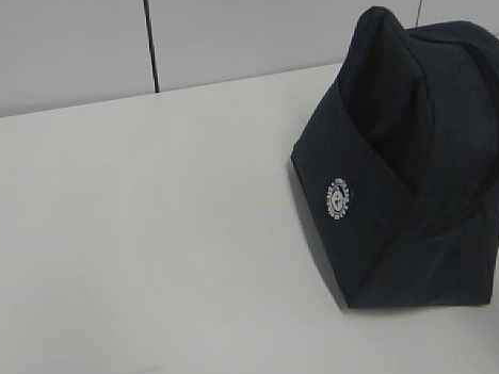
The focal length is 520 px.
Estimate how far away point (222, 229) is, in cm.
50.3
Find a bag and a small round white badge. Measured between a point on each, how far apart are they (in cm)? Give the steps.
Bag: pixel (436, 118), depth ≈ 35.0 cm
Small round white badge: pixel (339, 191), depth ≈ 44.0 cm
Gap in the image plane ≈ 6.6 cm
Depth gap = 44.0 - 35.0 = 9.0 cm
Straight-line distance = sqrt(gap in the image plane^2 + depth gap^2) = sqrt(6.6^2 + 9.0^2) = 11.2 cm
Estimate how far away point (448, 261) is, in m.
0.40
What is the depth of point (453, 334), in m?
0.41
